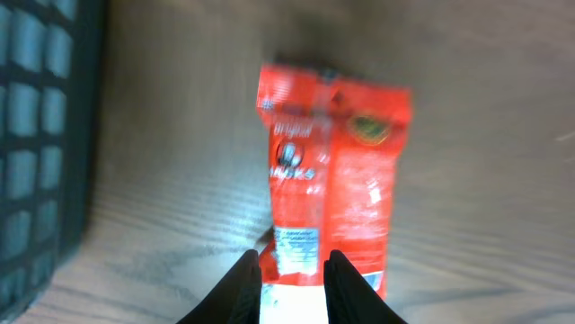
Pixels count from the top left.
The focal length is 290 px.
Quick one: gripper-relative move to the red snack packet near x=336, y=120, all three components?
right: 32 mm, up: 12 mm and forward: 115 mm

